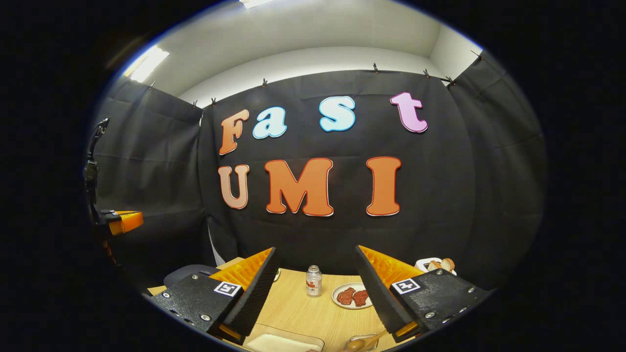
Measured from the camera, the small bottle near x=313, y=281 is 0.468 m away.
The depth of the spot at x=446, y=166 is 0.579 m.
The z-distance from the camera to the spot at x=391, y=229 is 0.647 m.
Looking through the camera, the spot at x=259, y=122 is about 0.836 m away.
Looking through the camera, the spot at x=223, y=244 is about 0.907 m away.
Relative to the camera, the spot at x=299, y=160 sits at a depth of 0.771 m.
From the viewpoint of this photo, the spot at x=206, y=139 is 0.880 m away.
